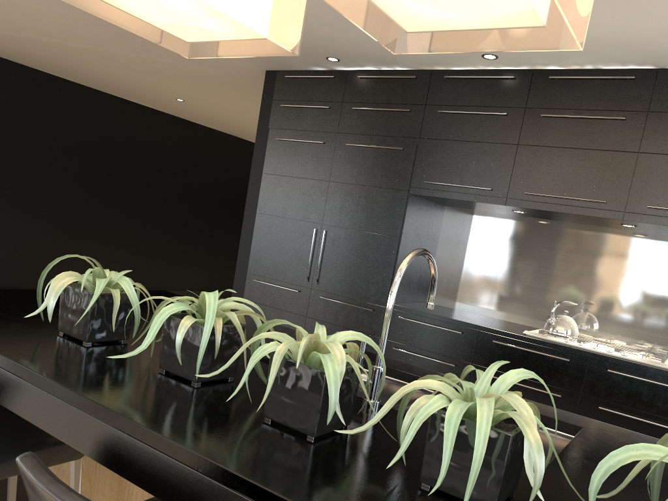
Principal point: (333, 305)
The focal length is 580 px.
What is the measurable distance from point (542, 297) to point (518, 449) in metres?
3.58

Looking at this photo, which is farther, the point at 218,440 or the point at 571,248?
the point at 571,248

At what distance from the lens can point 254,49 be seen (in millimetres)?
2022

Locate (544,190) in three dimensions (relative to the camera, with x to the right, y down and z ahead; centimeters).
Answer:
(134, -73, 367)

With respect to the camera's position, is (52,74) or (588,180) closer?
(588,180)

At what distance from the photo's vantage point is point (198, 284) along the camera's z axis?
9.54 metres

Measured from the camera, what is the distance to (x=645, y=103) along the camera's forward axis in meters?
3.36

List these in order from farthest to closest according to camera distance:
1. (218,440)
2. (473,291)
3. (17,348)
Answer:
(473,291)
(17,348)
(218,440)

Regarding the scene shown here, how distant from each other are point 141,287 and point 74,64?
5521mm

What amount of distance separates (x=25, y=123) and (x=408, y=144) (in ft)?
16.3

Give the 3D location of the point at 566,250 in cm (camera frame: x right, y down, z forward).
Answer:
(172, -41, 426)

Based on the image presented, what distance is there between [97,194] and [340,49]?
487cm

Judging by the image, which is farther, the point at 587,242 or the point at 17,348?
the point at 587,242

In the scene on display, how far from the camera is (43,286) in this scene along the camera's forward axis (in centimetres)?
733

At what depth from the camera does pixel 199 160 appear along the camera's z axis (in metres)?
8.98

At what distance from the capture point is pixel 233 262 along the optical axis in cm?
1012

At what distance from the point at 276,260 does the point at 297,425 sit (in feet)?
12.3

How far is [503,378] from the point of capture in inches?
41.5

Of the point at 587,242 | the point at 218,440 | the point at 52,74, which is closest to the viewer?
the point at 218,440

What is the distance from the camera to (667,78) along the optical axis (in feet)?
10.8

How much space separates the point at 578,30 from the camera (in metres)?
1.37

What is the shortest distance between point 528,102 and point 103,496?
3.32 m

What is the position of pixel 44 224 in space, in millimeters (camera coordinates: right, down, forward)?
(-3601, -1016, 7168)
